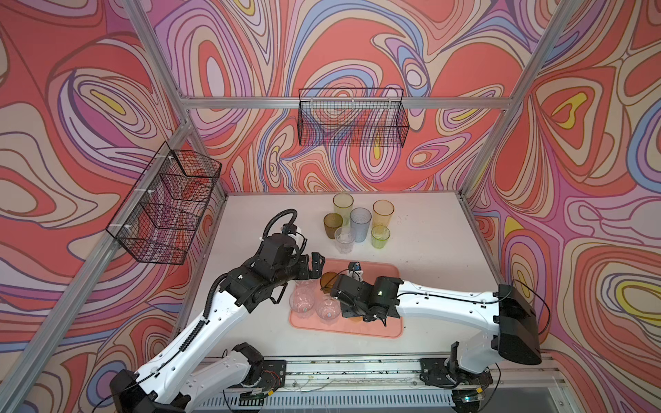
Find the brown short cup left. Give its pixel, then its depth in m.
(327, 280), 0.871 m
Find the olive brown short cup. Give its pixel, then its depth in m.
(332, 221), 1.032 m
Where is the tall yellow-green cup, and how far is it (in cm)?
(343, 203), 101.3 cm
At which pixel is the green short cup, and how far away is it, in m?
(380, 234), 1.036 m
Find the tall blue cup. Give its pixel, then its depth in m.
(359, 218), 1.029 m
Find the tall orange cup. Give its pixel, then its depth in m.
(383, 209), 0.994 m
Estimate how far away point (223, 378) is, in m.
0.557
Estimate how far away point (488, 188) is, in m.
1.092
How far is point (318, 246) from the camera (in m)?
1.055
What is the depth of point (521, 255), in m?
0.899
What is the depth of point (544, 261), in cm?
79.8
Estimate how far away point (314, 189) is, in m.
1.262
